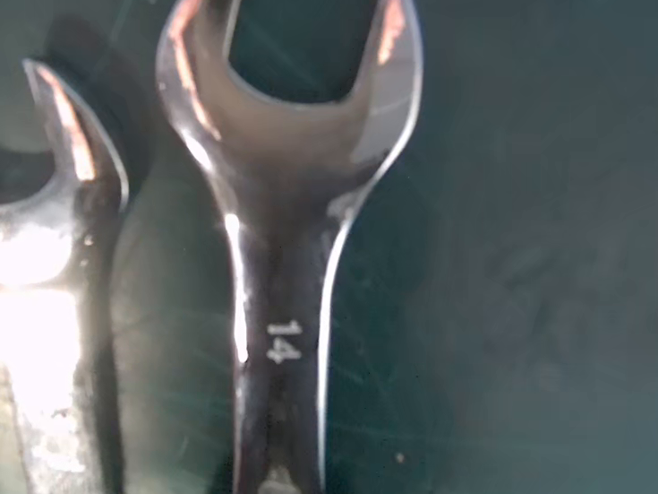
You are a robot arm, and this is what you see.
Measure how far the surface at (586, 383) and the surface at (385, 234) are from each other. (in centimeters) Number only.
3.6
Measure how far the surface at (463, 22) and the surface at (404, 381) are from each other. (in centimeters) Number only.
4.4
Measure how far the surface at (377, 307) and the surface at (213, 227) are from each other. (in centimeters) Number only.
2.4
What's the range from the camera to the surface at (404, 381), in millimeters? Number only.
86
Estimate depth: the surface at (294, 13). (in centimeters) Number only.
6.6
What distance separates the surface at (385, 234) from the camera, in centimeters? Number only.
7.7
